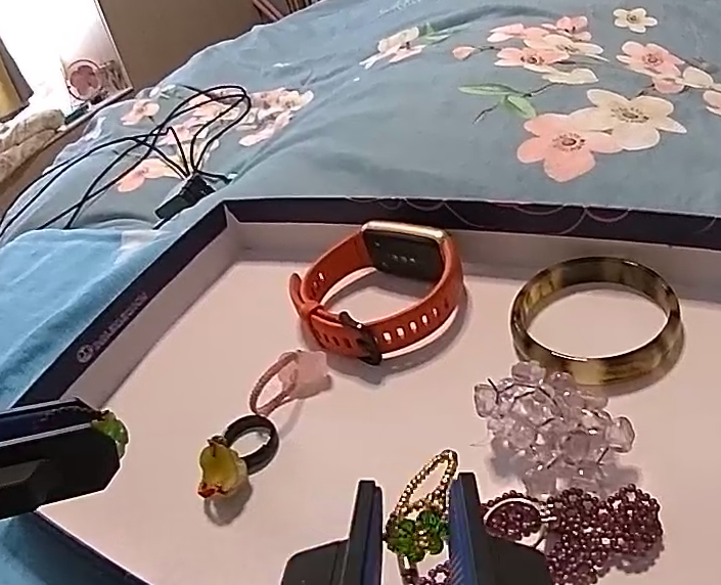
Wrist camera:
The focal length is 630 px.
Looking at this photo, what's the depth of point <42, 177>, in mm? The depth is 996 millimetres.
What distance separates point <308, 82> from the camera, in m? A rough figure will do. About 0.95 metres.
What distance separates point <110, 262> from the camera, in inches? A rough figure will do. About 15 inches from the camera.
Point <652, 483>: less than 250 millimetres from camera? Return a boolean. True
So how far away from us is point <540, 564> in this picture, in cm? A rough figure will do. I'd estimate 9 centimetres.
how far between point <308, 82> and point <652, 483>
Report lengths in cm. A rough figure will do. About 89 centimetres.
